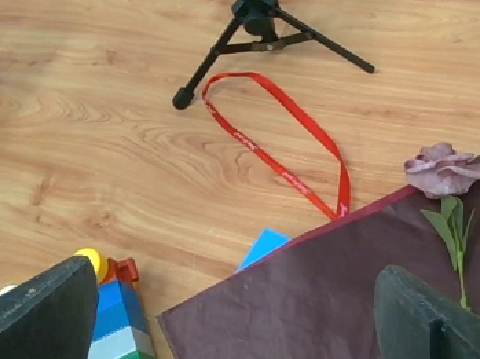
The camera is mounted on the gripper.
> Scanning sideways across the image, starting from which edge, left or right, would the dusty purple rose @ <443, 175> turn up sooner?
right
> Which half of the frame is the worse place to drop a tool that must not touch the dusty purple rose @ <443, 175>, left or right?
right
